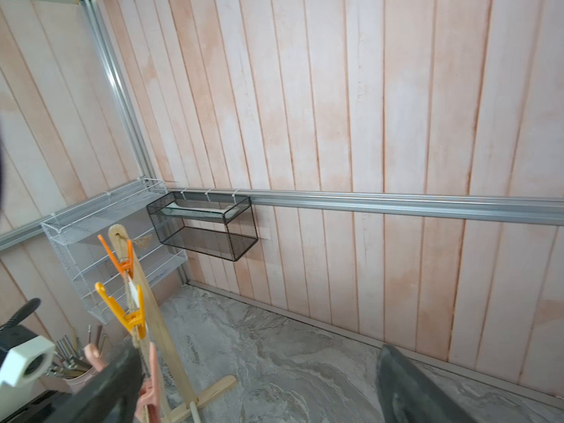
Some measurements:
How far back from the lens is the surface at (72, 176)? 70.0 cm
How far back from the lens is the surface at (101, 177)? 76.6 cm
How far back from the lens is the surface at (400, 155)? 52.9 cm
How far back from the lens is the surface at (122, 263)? 34.9 cm
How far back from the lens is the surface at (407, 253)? 59.8 cm
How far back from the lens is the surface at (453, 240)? 54.3 cm
